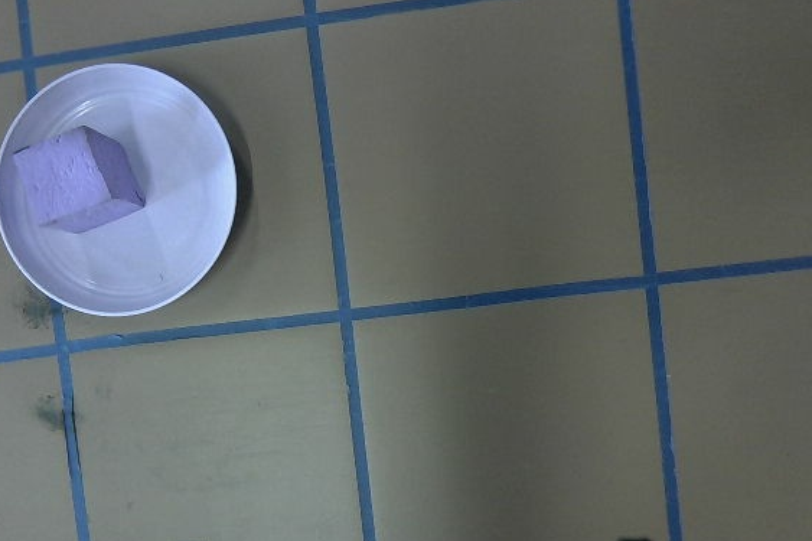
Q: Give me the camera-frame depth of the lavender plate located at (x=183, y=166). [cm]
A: 54.3 cm, roughly.
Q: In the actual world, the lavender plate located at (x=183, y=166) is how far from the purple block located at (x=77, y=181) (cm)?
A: They're about 8.7 cm apart.
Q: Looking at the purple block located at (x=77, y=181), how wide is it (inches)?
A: I'd put it at 3.3 in.
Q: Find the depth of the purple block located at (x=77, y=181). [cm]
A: Depth: 49.0 cm.
